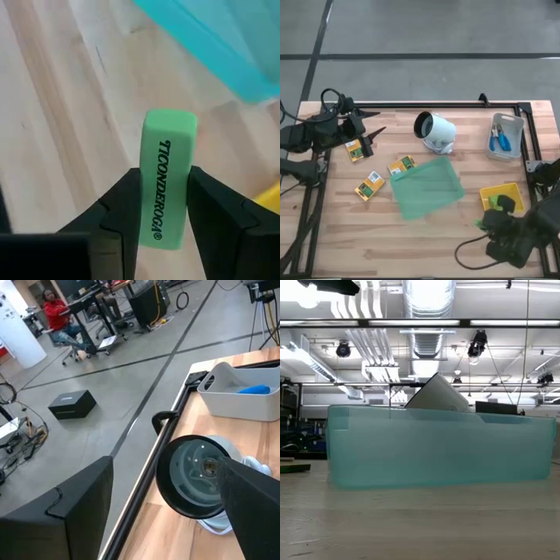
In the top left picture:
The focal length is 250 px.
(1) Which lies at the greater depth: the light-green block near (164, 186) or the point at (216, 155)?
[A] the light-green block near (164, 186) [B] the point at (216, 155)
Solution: [B] the point at (216, 155)
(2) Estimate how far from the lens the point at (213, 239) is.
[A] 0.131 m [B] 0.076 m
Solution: [B] 0.076 m
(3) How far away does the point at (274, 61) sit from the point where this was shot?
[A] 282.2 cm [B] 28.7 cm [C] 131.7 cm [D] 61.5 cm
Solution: [B] 28.7 cm
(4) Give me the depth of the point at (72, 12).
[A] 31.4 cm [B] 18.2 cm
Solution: [A] 31.4 cm
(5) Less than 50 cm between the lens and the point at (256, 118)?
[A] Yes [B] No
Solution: [A] Yes
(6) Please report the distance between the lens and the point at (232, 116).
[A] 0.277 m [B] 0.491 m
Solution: [A] 0.277 m
